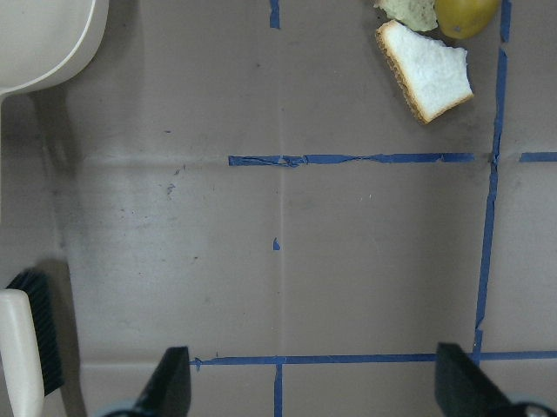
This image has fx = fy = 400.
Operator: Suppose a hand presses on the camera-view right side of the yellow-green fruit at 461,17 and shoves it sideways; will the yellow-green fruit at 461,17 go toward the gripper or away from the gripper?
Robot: toward the gripper
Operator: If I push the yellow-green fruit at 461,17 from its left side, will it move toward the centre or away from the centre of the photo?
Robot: away from the centre
